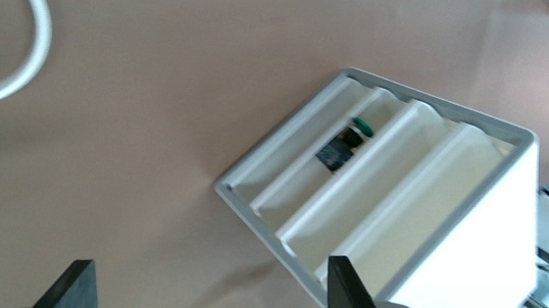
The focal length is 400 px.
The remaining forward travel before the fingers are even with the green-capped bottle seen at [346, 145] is 14.1 inches.
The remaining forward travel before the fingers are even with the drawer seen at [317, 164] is 14.4 inches.
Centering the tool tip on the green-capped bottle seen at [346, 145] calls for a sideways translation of 6.0 inches right.
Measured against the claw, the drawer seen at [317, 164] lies right.
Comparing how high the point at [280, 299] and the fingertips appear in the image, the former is lower.
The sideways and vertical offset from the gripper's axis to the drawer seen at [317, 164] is 4.5 inches right and 1.3 inches down.
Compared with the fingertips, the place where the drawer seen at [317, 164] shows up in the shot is higher.
